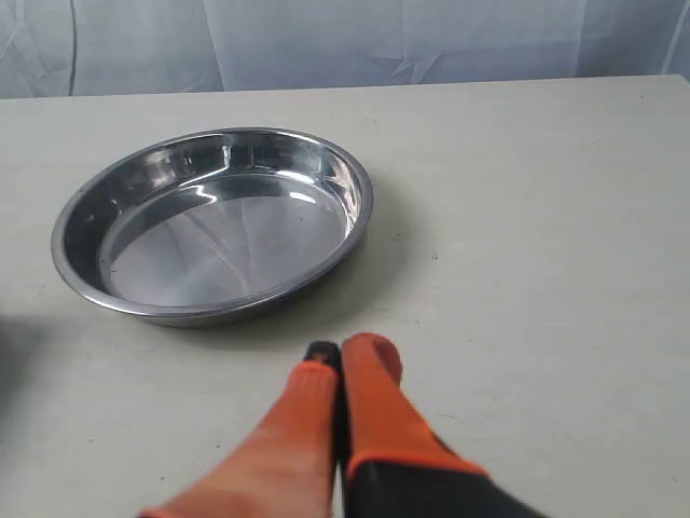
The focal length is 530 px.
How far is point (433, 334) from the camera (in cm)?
34.0
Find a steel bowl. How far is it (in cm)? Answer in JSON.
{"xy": [216, 220], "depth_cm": 44.5}
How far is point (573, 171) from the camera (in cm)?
47.5
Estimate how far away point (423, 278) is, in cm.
37.9
